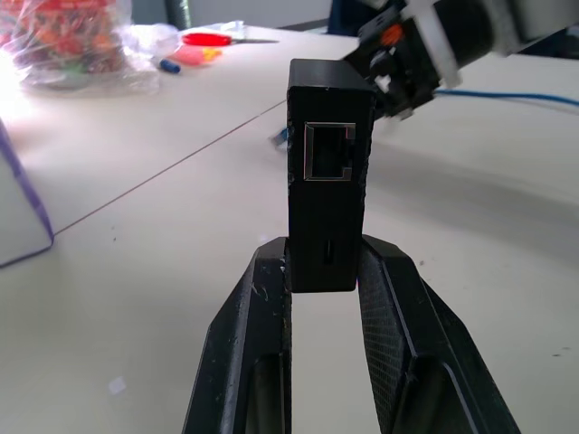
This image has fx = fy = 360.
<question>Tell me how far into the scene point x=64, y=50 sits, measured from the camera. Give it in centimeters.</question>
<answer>34.5 centimeters</answer>
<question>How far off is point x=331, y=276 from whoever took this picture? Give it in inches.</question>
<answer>3.8 inches</answer>
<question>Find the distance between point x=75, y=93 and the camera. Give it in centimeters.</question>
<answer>33.6 centimeters</answer>
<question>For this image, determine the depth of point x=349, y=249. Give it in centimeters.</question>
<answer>9.4 centimeters</answer>
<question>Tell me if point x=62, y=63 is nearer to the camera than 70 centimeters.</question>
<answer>yes</answer>
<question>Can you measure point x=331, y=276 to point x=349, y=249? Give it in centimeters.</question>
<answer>0.9 centimeters</answer>
